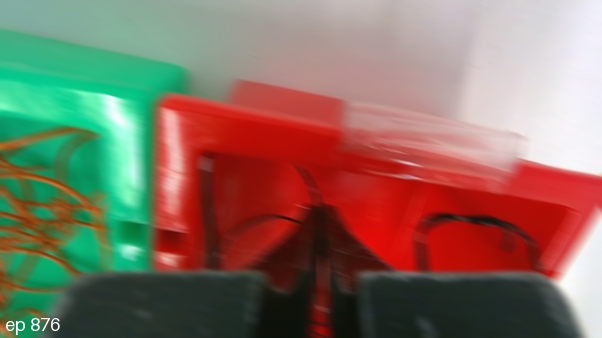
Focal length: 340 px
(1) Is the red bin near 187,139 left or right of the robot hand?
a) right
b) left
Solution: b) left
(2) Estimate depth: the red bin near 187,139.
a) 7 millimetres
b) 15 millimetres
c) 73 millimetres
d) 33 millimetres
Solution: c) 73 millimetres
